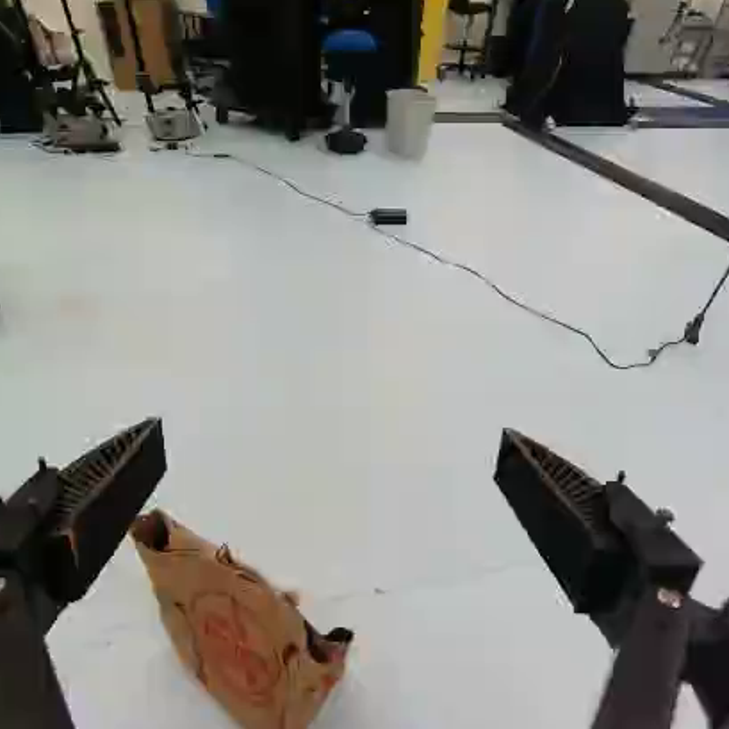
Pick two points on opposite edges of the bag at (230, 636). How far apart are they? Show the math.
True size ≈ 32.8 cm
Edge pixels: (152, 583), (324, 701)
Size in pixels = √((324 − 152)² + (701 − 583)²) = 209 px
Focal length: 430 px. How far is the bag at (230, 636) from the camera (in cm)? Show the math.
Distance from the camera = focal length × true size / size in pixels = 430 × 32.8 / 209 = 67.5 cm
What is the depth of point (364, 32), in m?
2.929
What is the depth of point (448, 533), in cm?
100.1
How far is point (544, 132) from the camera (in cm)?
353.4
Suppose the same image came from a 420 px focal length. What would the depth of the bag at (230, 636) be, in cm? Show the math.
Distance from the camera = focal length × true size / size in pixels = 420 × 32.8 / 209 = 65.9 cm
